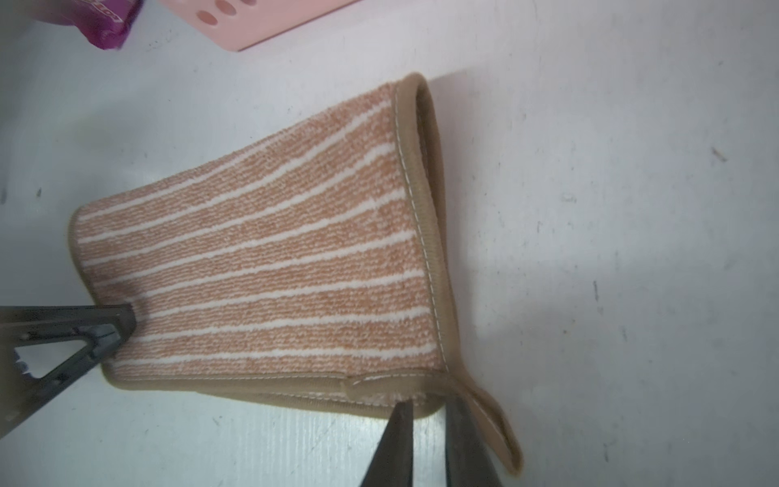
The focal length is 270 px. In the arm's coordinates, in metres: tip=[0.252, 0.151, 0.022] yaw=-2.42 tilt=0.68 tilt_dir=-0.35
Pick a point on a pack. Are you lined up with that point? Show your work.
Pack: pixel (106, 21)
Spot straight below the gripper: (418, 398)
Offset right in the image ≈ -0.253 m
Offset up in the image ≈ 0.230 m
Image right, in the arm's axes = (cos(yaw), sin(yaw)) = (cos(-2.42), sin(-2.42)) = (-0.751, -0.661)
Image up, in the arm's axes = (-sin(yaw), cos(yaw)) = (0.661, -0.751)
Move = offset right × image right + offset up × image up = -0.253 × (-0.751, -0.661) + 0.230 × (0.661, -0.751) = (0.342, -0.005) m
New position = tip + move = (0.252, 0.151) + (0.342, -0.005) = (0.594, 0.146) m
Length of the move = √(0.342² + (-0.005)²) = 0.342 m
Lined up (within 0.02 m)? 0.342 ≥ 0.02, so no
